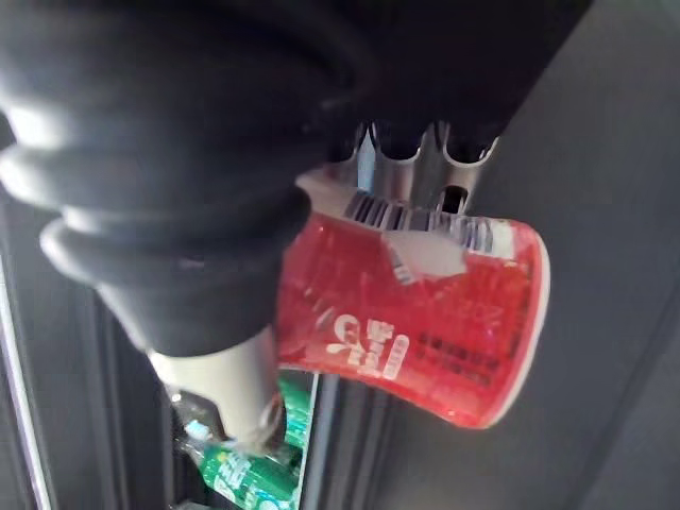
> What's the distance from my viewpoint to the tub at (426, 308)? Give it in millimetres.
85 mm
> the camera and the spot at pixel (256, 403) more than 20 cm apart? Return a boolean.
false
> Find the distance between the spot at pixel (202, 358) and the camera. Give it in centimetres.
6.6 cm
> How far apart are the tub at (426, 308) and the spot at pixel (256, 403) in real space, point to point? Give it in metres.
0.049 m
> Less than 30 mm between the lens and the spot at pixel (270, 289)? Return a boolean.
false
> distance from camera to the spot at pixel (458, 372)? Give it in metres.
0.085 m
